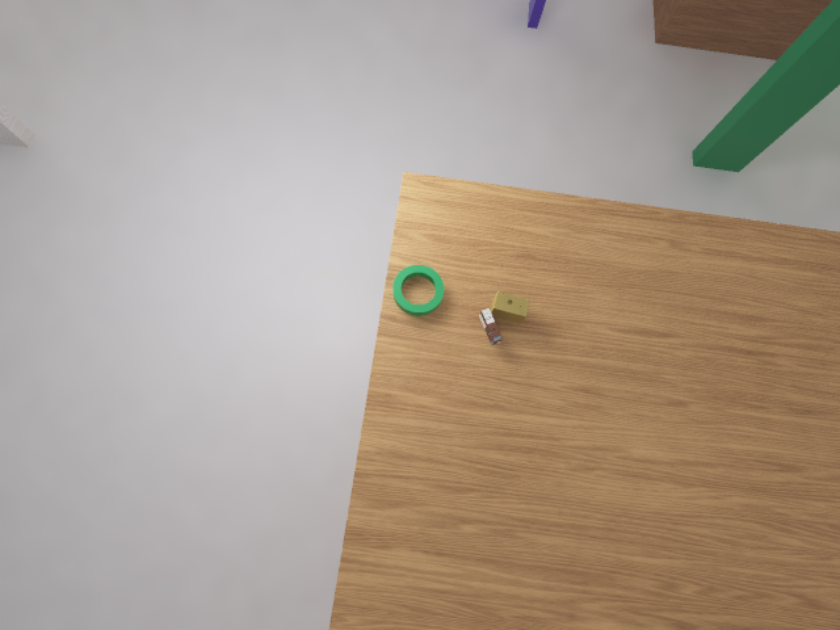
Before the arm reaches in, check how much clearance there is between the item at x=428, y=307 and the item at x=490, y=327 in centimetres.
9
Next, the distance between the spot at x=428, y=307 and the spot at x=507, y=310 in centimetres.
17
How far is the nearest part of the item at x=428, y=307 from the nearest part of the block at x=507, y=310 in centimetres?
11
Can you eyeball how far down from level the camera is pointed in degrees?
71
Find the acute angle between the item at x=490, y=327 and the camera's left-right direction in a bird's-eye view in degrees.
70
